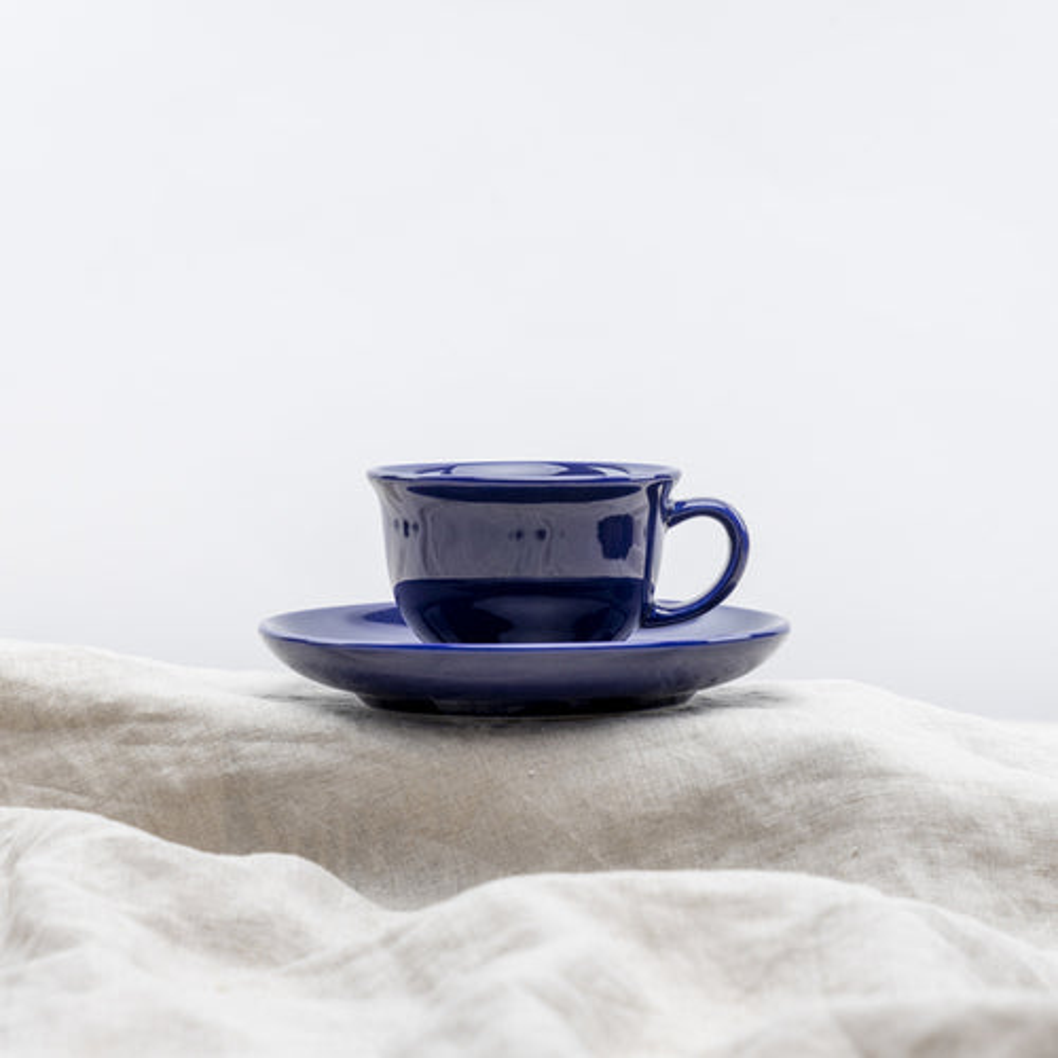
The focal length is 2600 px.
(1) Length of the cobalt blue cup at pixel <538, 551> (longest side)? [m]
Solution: Roughly 0.102m at its longest.
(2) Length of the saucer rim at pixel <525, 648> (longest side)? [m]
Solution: Roughly 0.152m at its longest.
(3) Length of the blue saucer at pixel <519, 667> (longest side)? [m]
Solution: Roughly 0.134m at its longest.
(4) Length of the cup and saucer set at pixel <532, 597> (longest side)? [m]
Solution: Roughly 0.147m at its longest.
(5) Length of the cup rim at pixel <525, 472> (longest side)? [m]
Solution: Roughly 0.092m at its longest.
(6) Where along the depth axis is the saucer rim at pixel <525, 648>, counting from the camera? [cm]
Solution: Estimated at 69.2cm.
